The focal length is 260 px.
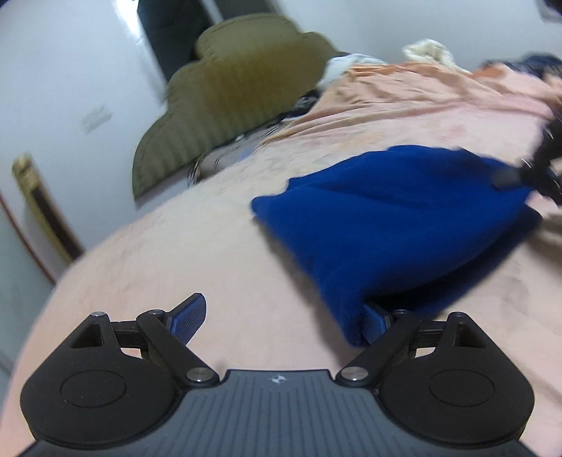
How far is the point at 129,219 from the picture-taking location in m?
1.321

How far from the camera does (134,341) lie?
83mm

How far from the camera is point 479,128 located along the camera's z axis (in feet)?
1.129

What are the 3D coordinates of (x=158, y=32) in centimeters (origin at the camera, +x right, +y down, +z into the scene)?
(-75.8, -126.7, 114.3)

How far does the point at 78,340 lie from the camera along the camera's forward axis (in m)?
0.068

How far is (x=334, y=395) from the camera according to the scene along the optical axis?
0.053m

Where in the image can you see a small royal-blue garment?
(397, 225)

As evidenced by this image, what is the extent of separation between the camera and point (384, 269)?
129mm

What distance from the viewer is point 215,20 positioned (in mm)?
1282

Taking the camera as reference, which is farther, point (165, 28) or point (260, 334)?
point (165, 28)

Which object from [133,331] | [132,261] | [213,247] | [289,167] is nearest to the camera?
[133,331]

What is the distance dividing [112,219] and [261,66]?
1.322m

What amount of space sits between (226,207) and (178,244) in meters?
0.113

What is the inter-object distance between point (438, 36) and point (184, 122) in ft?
6.194

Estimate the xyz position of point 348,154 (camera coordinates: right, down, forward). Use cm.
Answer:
(12.8, -14.9, 45.9)

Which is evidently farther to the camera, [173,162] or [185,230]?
[173,162]

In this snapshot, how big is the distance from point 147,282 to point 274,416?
0.367 meters

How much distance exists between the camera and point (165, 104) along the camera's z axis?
4.197 feet

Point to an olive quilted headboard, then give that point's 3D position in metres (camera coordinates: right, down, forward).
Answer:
[224, 94], at (-0.334, -0.853, 1.406)

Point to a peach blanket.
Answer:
(421, 91)

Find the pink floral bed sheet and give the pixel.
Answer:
[210, 246]
